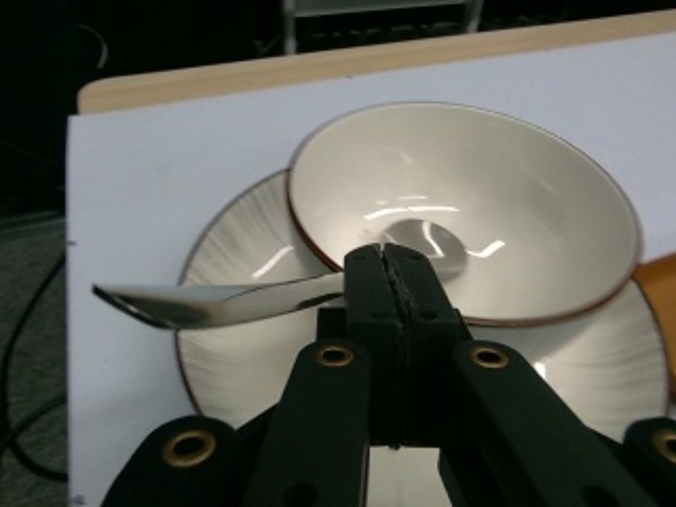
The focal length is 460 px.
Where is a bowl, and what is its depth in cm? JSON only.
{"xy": [442, 165], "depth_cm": 19.9}
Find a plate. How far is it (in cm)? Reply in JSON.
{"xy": [594, 353], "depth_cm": 17.5}
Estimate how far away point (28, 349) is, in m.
0.954
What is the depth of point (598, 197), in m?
0.162
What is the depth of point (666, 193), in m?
0.286
